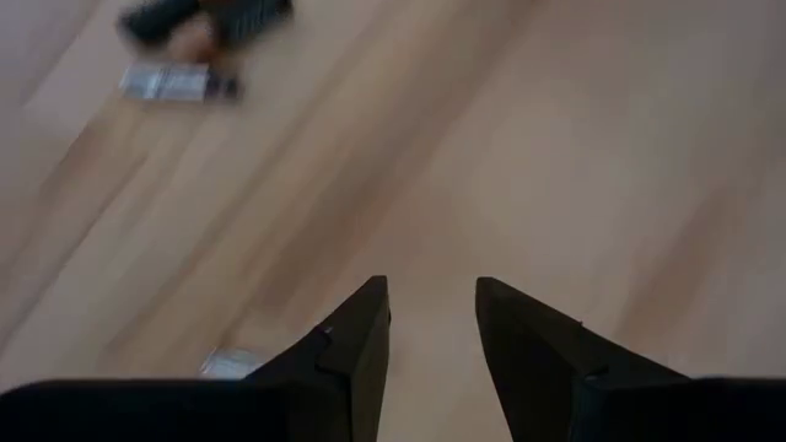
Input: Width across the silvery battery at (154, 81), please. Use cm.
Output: 1.4
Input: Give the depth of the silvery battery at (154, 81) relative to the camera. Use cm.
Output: 15.0
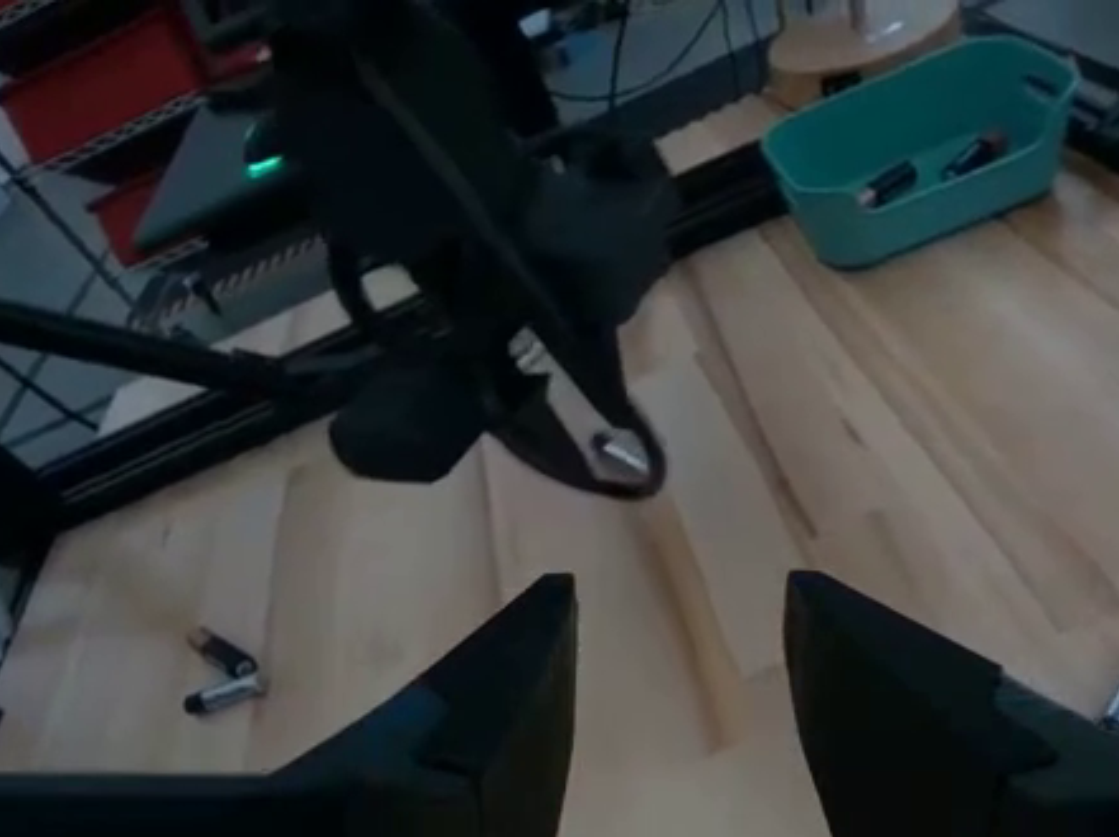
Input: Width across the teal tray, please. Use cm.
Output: 15.5
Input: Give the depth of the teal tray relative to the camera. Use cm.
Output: 48.7
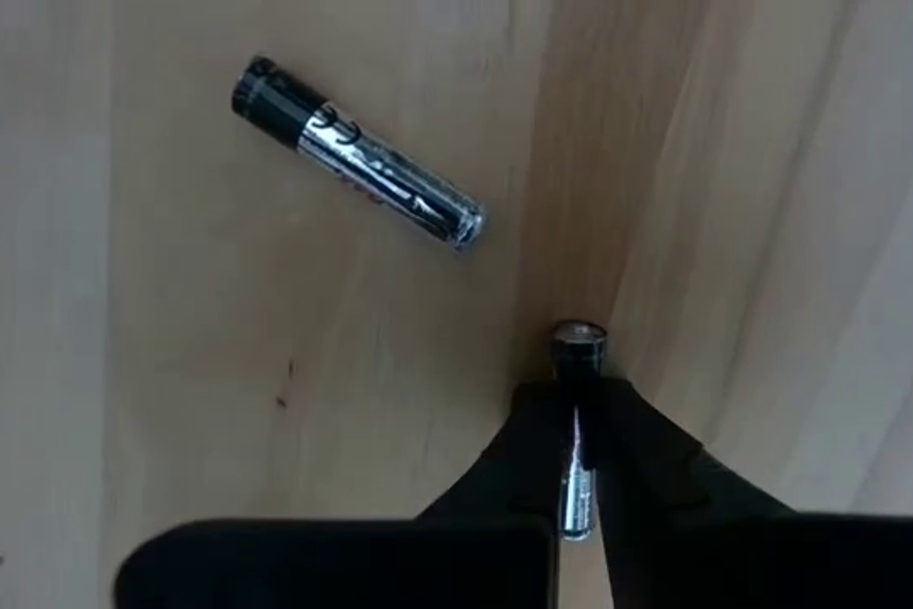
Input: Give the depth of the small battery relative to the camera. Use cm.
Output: 8.1
